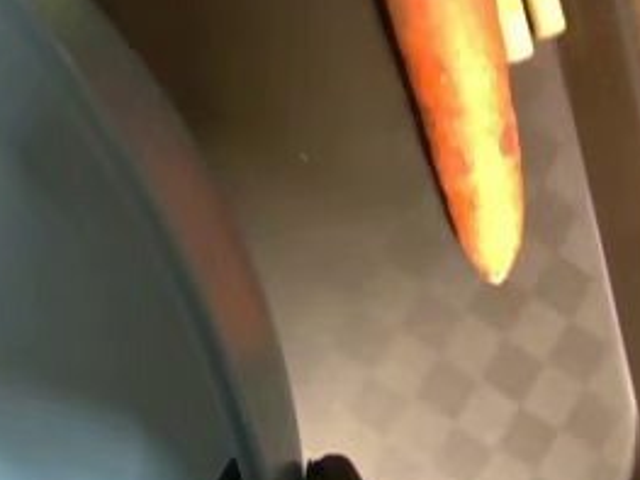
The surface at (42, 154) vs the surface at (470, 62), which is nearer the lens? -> The surface at (42, 154).
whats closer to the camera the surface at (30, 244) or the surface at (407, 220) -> The surface at (30, 244).
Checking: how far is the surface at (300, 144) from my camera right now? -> 19.3 cm.
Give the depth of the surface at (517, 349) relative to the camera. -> 20.1 cm.
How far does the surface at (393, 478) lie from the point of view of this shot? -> 19.8 cm.
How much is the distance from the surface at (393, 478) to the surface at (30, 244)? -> 11.8 cm.
